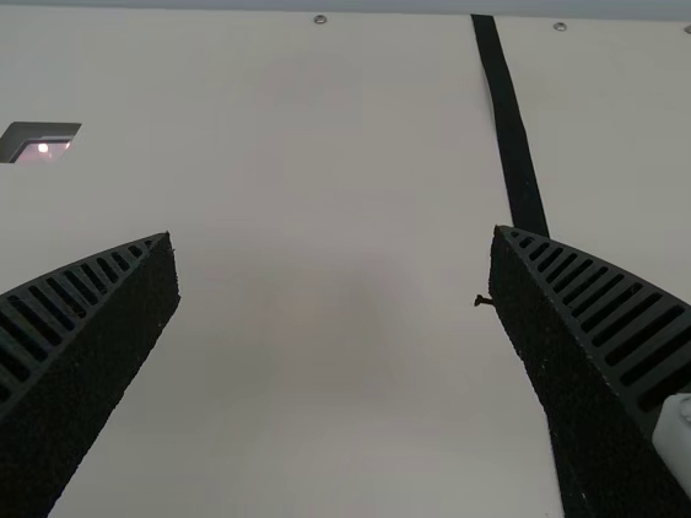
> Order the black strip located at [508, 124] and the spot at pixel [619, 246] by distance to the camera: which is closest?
That would be the spot at pixel [619, 246].
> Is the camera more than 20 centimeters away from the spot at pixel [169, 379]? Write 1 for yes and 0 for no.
1
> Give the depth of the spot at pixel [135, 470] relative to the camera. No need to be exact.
Looks like 26 centimeters.
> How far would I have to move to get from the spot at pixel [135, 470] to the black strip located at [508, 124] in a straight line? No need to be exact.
Roughly 37 centimeters in a straight line.
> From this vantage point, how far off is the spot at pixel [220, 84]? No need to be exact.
Looks like 45 centimeters.
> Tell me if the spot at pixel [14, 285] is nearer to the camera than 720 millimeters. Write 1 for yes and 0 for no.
1
